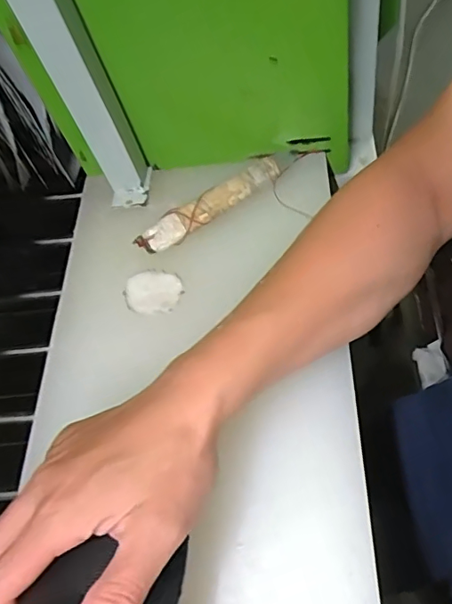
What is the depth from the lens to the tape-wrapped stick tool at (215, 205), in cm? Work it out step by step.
Opposite edges: (142, 248), (275, 159)
True span across the line of sight ~ 14.6 cm
Apparent span = sqrt((275 - 142)**2 + (248 - 159)**2) = 160 px
Focal length ~ 510 px
Distance = focal length * true span / apparent span = 510 * 14.6 / 160 = 46.5 cm
